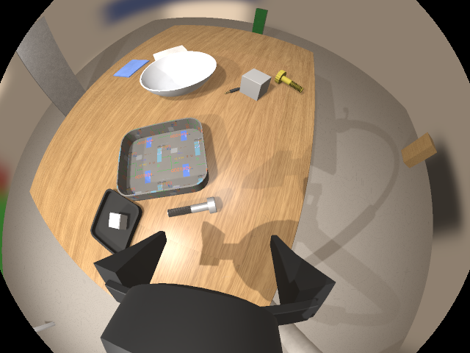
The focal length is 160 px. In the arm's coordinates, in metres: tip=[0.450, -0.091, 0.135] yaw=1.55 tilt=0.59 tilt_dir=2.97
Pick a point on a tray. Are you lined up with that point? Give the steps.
Tray: at (162, 160)
Spot straight below the gripper: (217, 236)
Error right in the image ≈ -0.097 m
Error up in the image ≈ 0.114 m
Image right, in the arm's axes = (cos(yaw), sin(yaw)) = (cos(1.55), sin(1.55)) = (0.021, 1.000)
Image up, in the arm's axes = (-sin(yaw), cos(yaw)) = (-1.000, 0.021)
Move = error right × image right + error up × image up = -0.097 × (0.021, 1.000) + 0.114 × (-1.000, 0.021) = (-0.116, -0.095) m
Target = tip + move = (0.450, -0.091) + (-0.116, -0.095) = (0.334, -0.186) m
Distance to move = √((-0.116)² + (-0.095)²) = 0.150 m
Lined up (within 0.02 m)? 0.150 ≥ 0.02, so no
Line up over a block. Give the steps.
Block: at (117, 220)
Spot straight below the gripper: (217, 236)
Error right in the image ≈ -0.149 m
Error up in the image ≈ 0.007 m
Image right, in the arm's axes = (cos(yaw), sin(yaw)) = (cos(1.55), sin(1.55)) = (0.021, 1.000)
Image up, in the arm's axes = (-sin(yaw), cos(yaw)) = (-1.000, 0.021)
Move = error right × image right + error up × image up = -0.149 × (0.021, 1.000) + 0.007 × (-1.000, 0.021) = (-0.010, -0.149) m
Target = tip + move = (0.450, -0.091) + (-0.010, -0.149) = (0.440, -0.240) m
Distance to move = √((-0.010)² + (-0.149)²) = 0.149 m
Lined up already (within 0.02 m)? 0.149 ≥ 0.02, so no
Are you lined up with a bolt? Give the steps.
Bolt: at (194, 208)
Spot straight below the gripper: (217, 236)
Error right in the image ≈ -0.033 m
Error up in the image ≈ 0.037 m
Image right, in the arm's axes = (cos(yaw), sin(yaw)) = (cos(1.55), sin(1.55)) = (0.021, 1.000)
Image up, in the arm's axes = (-sin(yaw), cos(yaw)) = (-1.000, 0.021)
Move = error right × image right + error up × image up = -0.033 × (0.021, 1.000) + 0.037 × (-1.000, 0.021) = (-0.038, -0.032) m
Target = tip + move = (0.450, -0.091) + (-0.038, -0.032) = (0.412, -0.123) m
Distance to move = √((-0.038)² + (-0.032)²) = 0.050 m
Lined up (within 0.02 m)? 0.050 ≥ 0.02, so no
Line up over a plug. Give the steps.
Plug: at (233, 90)
Spot straight below the gripper: (217, 236)
Error right in the image ≈ 0.016 m
Error up in the image ≈ 0.287 m
Image right, in the arm's axes = (cos(yaw), sin(yaw)) = (cos(1.55), sin(1.55)) = (0.021, 1.000)
Image up, in the arm's axes = (-sin(yaw), cos(yaw)) = (-1.000, 0.021)
Move = error right × image right + error up × image up = 0.016 × (0.021, 1.000) + 0.287 × (-1.000, 0.021) = (-0.287, 0.022) m
Target = tip + move = (0.450, -0.091) + (-0.287, 0.022) = (0.163, -0.069) m
Distance to move = √((-0.287)² + 0.022²) = 0.288 m
Lined up already (within 0.02 m)? 0.288 ≥ 0.02, so no
